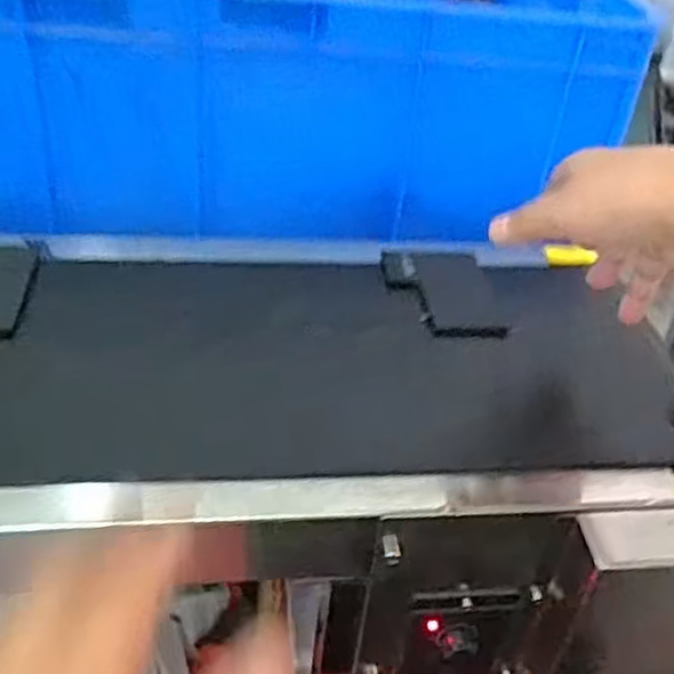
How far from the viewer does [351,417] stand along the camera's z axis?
575 millimetres

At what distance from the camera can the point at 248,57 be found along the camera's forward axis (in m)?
0.643

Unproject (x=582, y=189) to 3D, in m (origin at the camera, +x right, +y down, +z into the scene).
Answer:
(0.115, -0.070, 0.375)

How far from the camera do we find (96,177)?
692 mm

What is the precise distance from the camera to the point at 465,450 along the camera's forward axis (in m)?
0.563

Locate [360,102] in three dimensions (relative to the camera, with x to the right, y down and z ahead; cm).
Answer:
(2.0, -19.8, 67.3)

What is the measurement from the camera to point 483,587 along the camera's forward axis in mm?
437

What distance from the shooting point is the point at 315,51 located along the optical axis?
0.638m

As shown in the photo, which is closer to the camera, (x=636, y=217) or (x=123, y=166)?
(x=636, y=217)

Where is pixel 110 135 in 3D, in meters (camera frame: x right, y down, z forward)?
(-0.190, -0.169, 0.674)

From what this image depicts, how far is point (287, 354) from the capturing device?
0.569m

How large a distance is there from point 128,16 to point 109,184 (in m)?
0.145

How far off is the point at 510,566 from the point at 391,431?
0.157 meters

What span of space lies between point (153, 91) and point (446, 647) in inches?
18.66

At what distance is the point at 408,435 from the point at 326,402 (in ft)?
0.206

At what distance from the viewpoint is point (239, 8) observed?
2.027 feet

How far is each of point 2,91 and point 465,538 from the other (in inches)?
19.55

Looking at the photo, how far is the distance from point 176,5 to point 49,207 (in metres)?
0.209

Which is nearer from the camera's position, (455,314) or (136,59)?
(455,314)

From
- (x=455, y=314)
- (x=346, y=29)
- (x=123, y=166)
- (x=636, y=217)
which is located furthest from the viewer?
(x=123, y=166)

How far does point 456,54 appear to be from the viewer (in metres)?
0.658

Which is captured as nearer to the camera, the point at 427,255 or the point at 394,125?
the point at 427,255

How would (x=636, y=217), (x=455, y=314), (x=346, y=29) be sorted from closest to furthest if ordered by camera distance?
(x=636, y=217)
(x=455, y=314)
(x=346, y=29)
